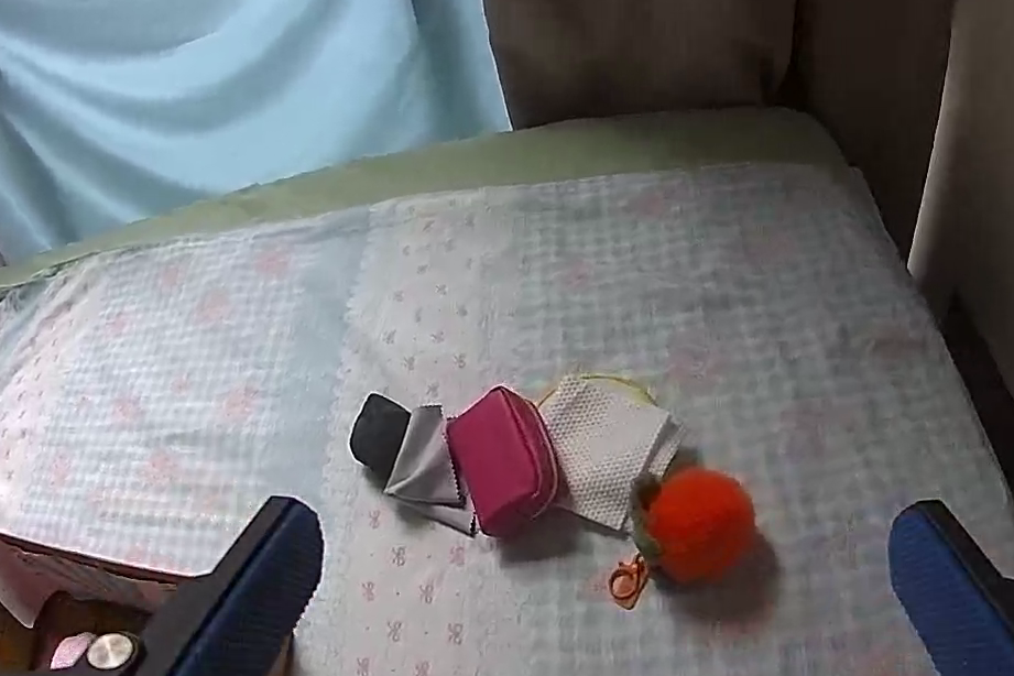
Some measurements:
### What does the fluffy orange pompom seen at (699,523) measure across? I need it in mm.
77 mm

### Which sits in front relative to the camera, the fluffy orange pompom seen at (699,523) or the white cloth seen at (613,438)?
The fluffy orange pompom

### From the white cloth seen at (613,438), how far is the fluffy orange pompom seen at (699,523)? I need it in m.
0.113 m

